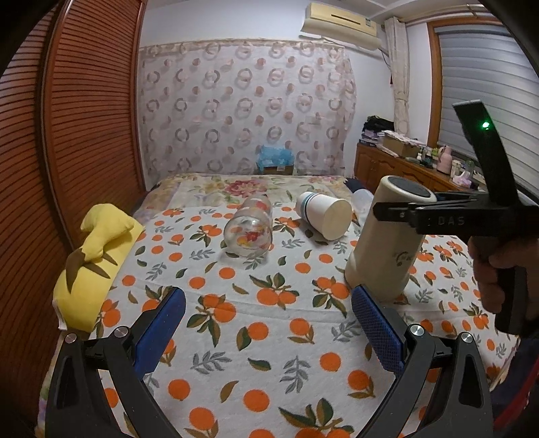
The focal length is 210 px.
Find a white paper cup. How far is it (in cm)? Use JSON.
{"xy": [328, 215], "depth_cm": 30.4}
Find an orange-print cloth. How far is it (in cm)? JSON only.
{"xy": [268, 353], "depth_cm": 16.8}
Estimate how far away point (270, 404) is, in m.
0.12
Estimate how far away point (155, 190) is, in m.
1.09
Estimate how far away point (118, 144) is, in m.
0.80
